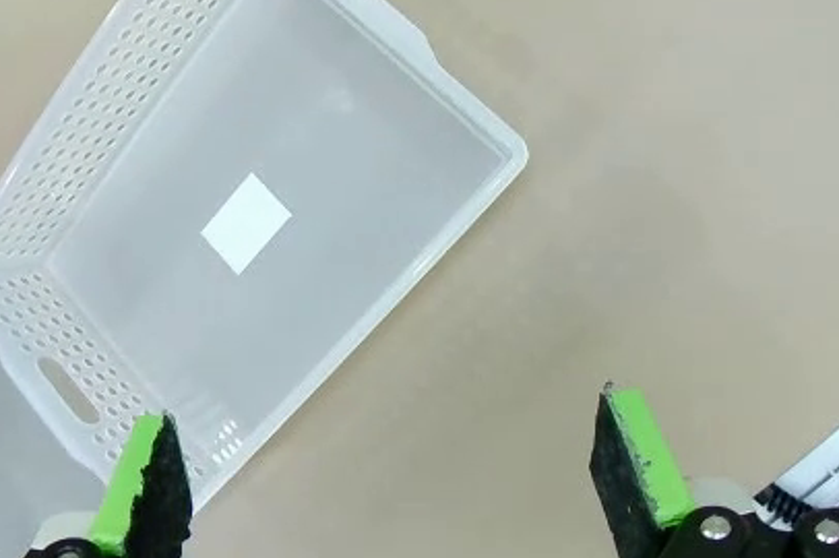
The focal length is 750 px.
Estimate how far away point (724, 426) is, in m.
0.347
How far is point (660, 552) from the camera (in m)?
0.096
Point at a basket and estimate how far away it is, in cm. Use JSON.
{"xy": [85, 131], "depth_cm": 41.4}
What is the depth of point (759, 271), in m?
0.341
